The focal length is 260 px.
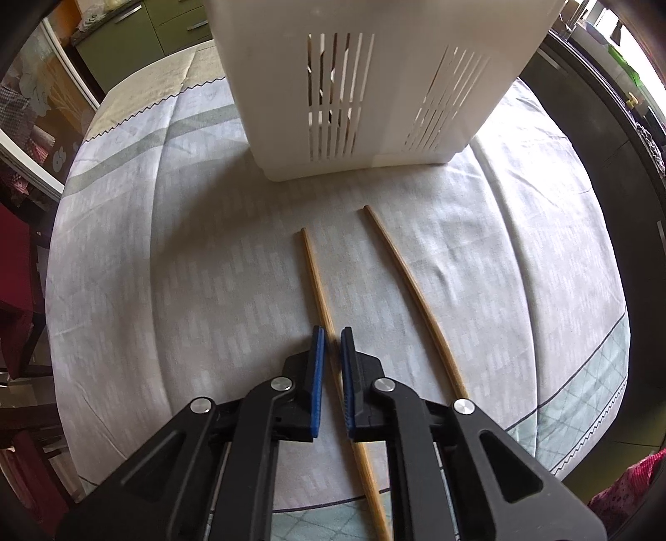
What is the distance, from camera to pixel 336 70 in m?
0.073

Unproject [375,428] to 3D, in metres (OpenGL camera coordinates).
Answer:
(0.013, -0.047, -0.066)

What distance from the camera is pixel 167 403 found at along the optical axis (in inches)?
4.50

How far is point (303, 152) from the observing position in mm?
123

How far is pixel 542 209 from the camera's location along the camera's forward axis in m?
0.156

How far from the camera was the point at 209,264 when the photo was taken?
135 mm

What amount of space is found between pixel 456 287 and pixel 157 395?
190 millimetres

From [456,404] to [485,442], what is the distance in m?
0.017

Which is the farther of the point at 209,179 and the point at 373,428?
the point at 209,179

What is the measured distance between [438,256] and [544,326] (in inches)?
4.04

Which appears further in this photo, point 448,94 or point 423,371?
point 423,371

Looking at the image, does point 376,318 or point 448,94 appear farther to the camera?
point 376,318

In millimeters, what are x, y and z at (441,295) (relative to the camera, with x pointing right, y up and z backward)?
(63, -13, -136)

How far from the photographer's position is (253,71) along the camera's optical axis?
67mm

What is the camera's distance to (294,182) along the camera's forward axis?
14.8 cm

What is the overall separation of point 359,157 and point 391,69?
0.209 ft

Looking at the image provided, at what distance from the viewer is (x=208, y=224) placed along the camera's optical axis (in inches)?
5.52
